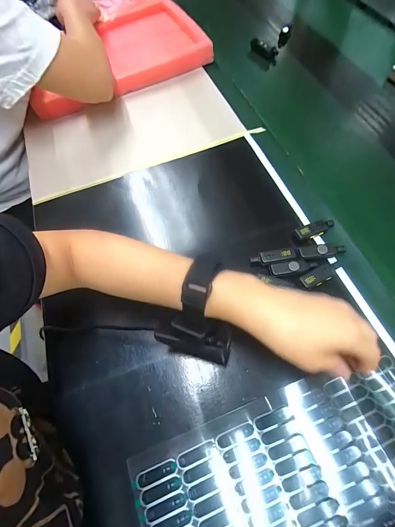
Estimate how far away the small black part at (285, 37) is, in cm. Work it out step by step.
Opposite edges: (288, 23), (280, 48)
Physical size ≈ 5.7 cm
Apparent size = sqrt((288 - 280)^2 + (48 - 23)^2) = 26 px
Focal length ≈ 270 px
Distance = focal length * physical size / apparent size = 270 * 5.7 / 26 = 59.2 cm
